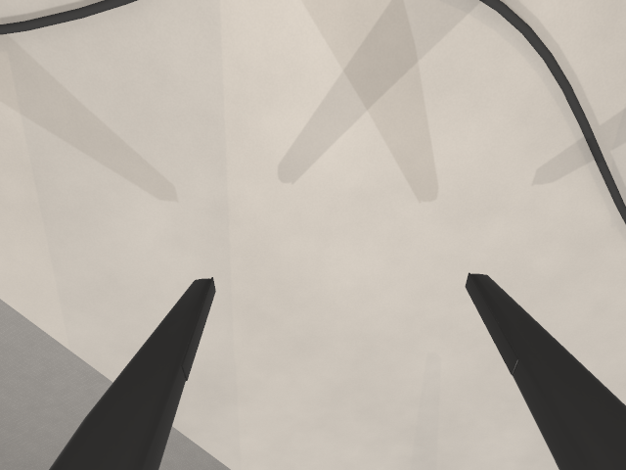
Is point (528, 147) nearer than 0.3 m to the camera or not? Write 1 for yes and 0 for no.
1
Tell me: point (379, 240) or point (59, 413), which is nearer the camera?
point (379, 240)
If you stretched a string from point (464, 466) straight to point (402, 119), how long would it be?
about 0.263 m
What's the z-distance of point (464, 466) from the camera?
about 0.283 m
